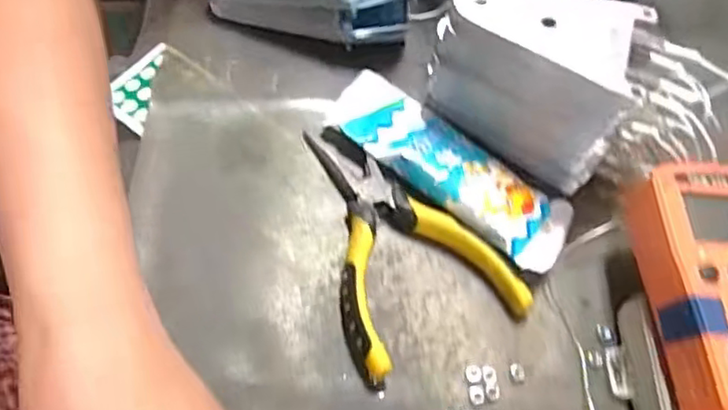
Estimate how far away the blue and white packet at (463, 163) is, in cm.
36.0
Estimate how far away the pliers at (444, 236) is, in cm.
33.8
